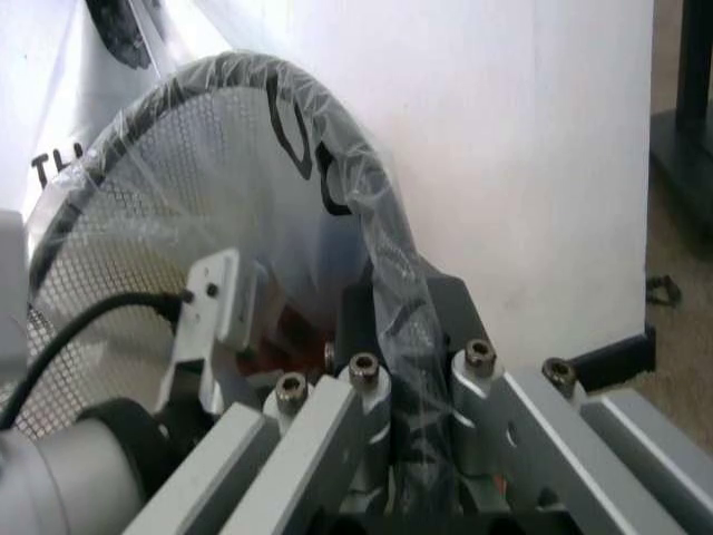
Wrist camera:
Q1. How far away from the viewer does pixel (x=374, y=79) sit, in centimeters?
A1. About 38.9 cm from the camera.

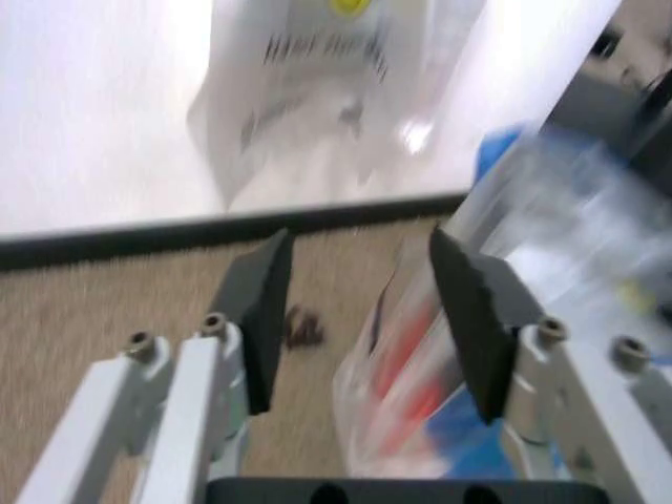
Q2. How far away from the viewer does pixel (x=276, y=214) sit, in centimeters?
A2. About 58.2 cm from the camera.

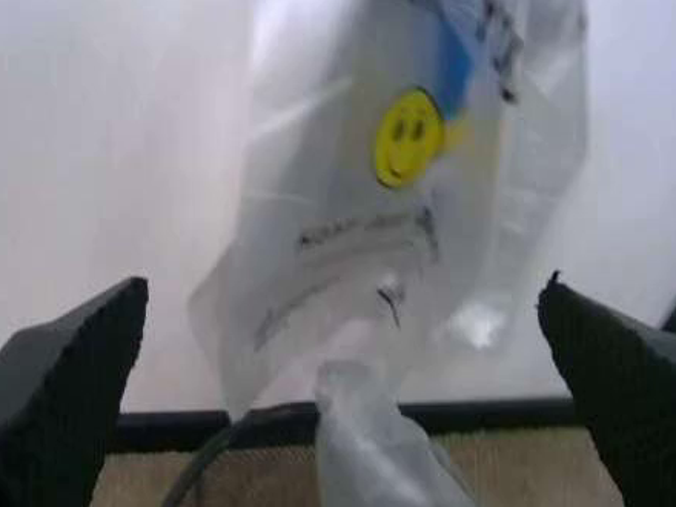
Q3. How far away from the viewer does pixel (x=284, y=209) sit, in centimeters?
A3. About 31.3 cm from the camera.

